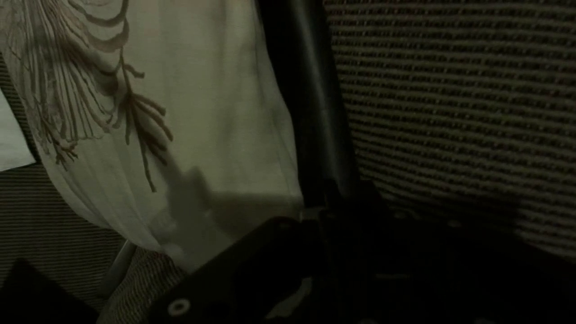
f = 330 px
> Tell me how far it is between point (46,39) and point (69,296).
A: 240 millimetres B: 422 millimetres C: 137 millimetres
B: 422 millimetres
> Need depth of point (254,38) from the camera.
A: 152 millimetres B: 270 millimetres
A: 152 millimetres
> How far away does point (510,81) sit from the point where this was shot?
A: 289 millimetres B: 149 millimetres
B: 149 millimetres
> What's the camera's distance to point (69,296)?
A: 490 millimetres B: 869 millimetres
A: 490 millimetres
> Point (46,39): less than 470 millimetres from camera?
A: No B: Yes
B: Yes
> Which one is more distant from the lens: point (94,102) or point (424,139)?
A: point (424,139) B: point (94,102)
B: point (94,102)
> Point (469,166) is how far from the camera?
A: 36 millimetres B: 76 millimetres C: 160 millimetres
C: 160 millimetres
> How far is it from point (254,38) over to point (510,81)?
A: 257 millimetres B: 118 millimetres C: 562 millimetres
B: 118 millimetres
